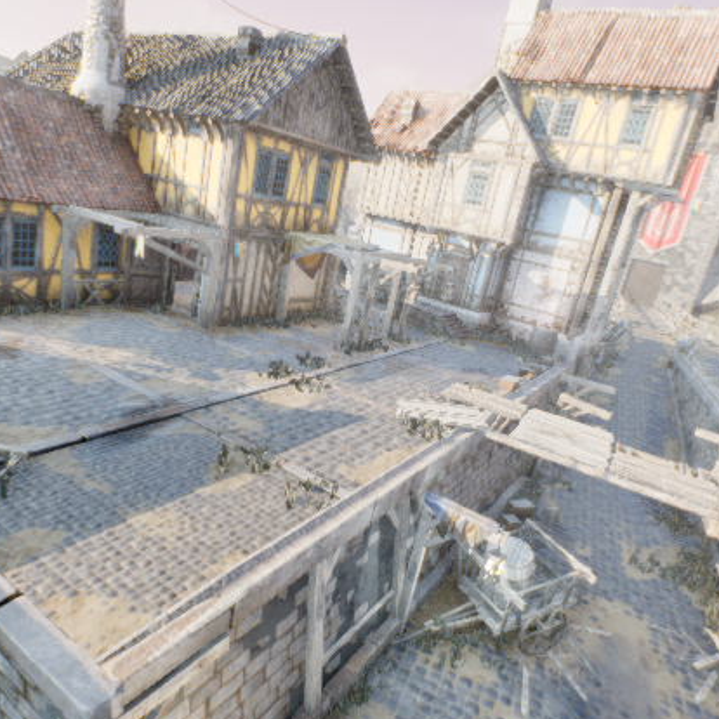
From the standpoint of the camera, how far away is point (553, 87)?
2094 centimetres

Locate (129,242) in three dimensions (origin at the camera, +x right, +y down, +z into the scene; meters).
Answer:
(-7.03, -3.55, 16.72)

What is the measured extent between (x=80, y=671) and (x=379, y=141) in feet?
82.4

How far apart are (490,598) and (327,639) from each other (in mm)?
3986

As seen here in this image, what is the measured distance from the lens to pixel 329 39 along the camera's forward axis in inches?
649

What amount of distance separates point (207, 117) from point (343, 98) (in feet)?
17.2

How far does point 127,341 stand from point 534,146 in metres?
15.8

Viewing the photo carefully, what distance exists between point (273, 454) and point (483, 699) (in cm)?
568

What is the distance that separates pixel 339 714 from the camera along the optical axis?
348 inches

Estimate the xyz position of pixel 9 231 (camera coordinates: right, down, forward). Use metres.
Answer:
(-8.98, -3.26, 13.98)

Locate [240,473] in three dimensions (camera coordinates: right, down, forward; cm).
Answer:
(-197, 188, 903)

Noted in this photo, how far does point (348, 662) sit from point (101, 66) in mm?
17317

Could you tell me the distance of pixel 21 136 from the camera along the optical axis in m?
14.6

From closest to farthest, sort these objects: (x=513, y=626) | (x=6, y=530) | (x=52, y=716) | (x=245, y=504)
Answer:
1. (x=52, y=716)
2. (x=6, y=530)
3. (x=245, y=504)
4. (x=513, y=626)

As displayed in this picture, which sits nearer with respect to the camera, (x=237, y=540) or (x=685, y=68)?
(x=237, y=540)

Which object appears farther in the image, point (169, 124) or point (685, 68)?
point (685, 68)

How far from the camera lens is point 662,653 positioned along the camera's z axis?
1192cm

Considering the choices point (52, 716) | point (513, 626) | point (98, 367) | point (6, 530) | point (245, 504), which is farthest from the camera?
point (98, 367)

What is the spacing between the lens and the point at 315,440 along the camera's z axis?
35.2 ft

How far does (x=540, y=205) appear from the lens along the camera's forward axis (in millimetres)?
22502

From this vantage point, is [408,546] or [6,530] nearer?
[6,530]

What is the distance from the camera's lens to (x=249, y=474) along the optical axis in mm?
9035

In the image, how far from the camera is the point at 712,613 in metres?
13.4
